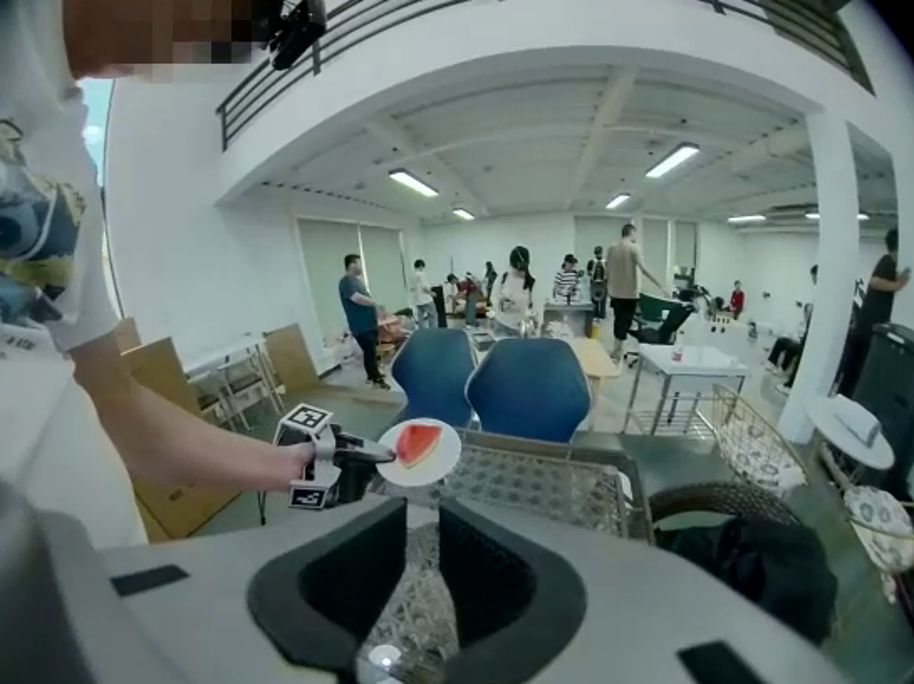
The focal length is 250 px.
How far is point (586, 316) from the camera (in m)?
3.243
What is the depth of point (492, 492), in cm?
50.2
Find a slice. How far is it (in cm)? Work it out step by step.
Pixel: (416, 443)
Edges: (400, 459), (433, 425)
Apparent span = sqrt((433 - 400)**2 + (459 - 425)**2) = 47 px
Actual span ~ 8.1 cm
Distance from the camera = focal length * actual span / apparent span = 250 * 8.1 / 47 = 43.1 cm
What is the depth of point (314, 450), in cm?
34.9
